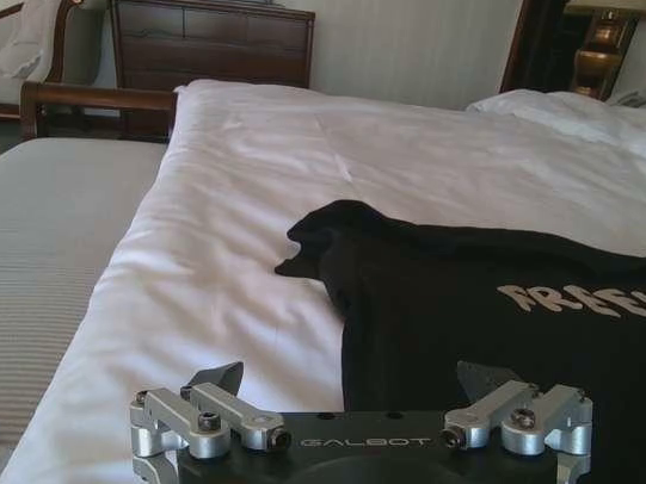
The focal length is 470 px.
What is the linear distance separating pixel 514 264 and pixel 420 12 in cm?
336.9

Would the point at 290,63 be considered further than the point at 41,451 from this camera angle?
Yes

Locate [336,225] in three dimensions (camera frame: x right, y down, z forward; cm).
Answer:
(1.5, -1.8, 53.7)

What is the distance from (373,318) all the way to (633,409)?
7.48 inches

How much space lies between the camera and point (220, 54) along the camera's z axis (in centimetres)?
286.4

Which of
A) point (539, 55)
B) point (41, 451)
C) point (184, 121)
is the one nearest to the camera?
point (41, 451)

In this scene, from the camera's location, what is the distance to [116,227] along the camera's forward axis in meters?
0.928

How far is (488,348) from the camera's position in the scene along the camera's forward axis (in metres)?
0.361

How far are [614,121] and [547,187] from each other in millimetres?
818

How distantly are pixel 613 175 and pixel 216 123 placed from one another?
84.4 cm

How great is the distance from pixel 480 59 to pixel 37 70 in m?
2.960

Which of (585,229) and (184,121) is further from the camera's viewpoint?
(184,121)

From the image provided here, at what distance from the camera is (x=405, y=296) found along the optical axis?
405 mm

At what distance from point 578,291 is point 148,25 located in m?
2.892

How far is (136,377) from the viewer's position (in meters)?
0.316

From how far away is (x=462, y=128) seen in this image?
125.7 centimetres

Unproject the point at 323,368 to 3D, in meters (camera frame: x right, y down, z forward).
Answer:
(0.000, 0.093, 0.340)

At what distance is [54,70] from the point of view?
8.307 feet

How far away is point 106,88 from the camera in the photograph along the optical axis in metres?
1.491

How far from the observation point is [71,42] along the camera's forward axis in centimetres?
256.2

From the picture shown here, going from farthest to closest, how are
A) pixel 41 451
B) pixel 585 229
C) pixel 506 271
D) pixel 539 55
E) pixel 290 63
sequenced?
pixel 539 55 → pixel 290 63 → pixel 585 229 → pixel 506 271 → pixel 41 451

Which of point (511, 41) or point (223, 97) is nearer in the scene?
point (223, 97)

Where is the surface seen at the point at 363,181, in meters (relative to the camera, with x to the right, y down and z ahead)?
(0.064, -0.094, 0.745)
